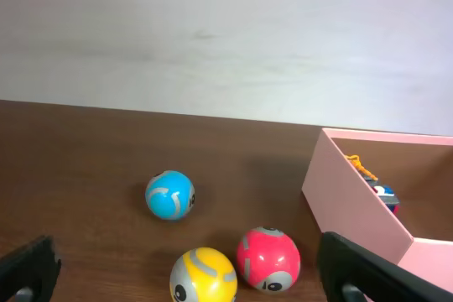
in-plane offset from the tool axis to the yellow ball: Right: 0.4 inches, down: 4.6 inches.
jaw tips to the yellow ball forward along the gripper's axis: 3.1 inches.
